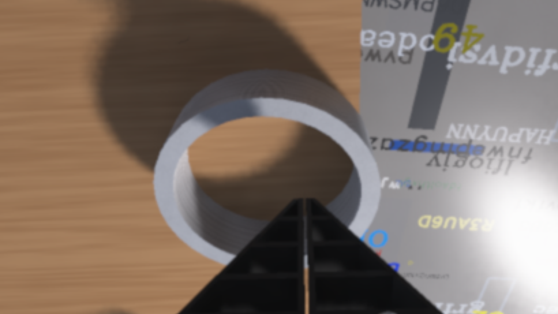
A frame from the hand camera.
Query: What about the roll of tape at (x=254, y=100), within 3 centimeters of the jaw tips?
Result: no
